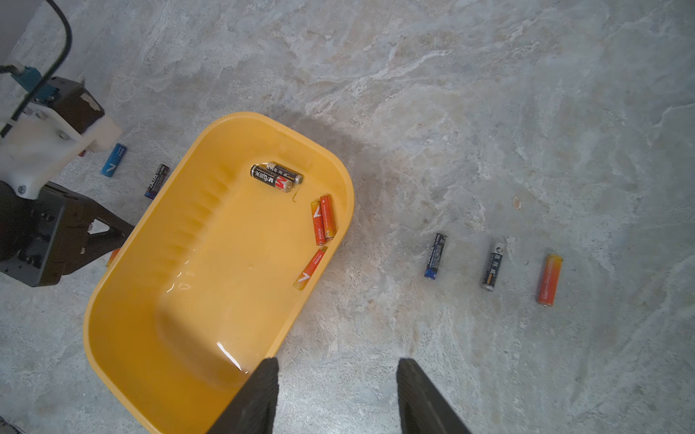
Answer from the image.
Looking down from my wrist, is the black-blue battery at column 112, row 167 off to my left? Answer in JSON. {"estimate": true}
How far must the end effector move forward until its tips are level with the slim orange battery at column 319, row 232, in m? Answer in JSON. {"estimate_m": 0.164}
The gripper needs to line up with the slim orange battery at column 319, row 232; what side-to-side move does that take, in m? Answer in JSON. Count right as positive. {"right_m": -0.020}
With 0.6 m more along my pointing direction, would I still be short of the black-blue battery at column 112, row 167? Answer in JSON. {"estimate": false}
